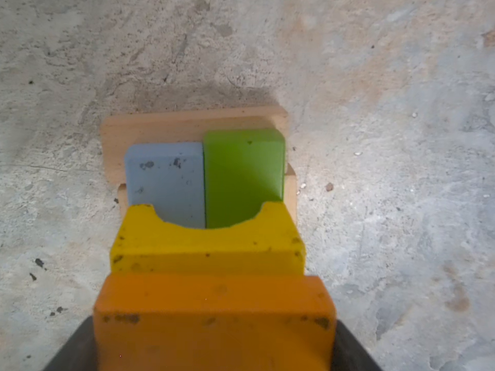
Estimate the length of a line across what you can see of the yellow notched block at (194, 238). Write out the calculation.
Real size ≈ 5.6 cm
Endpoints: (116, 238), (300, 238)
Apparent size = 300 - 116 = 184 px
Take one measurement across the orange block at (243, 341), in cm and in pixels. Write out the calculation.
Real size ≈ 5.6 cm
Endpoints: (96, 340), (332, 342)
Apparent size = √((332 - 96)² + (342 - 340)²) = 236 px
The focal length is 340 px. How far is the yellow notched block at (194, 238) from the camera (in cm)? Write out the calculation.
Distance from the camera = focal length · real size / apparent size = 340 · 5.6 / 184 = 10.3 cm
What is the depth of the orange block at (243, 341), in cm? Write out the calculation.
Distance from the camera = focal length · real size / apparent size = 340 · 5.6 / 236 = 8.1 cm
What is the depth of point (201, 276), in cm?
9.1
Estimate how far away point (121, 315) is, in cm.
8.0
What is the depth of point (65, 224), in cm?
16.3
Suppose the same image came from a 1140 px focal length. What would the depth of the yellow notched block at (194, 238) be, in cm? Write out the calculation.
Distance from the camera = focal length · real size / apparent size = 1140 · 5.6 / 184 = 34.7 cm
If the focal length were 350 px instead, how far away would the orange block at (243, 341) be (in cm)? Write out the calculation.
Distance from the camera = focal length · real size / apparent size = 350 · 5.6 / 236 = 8.3 cm
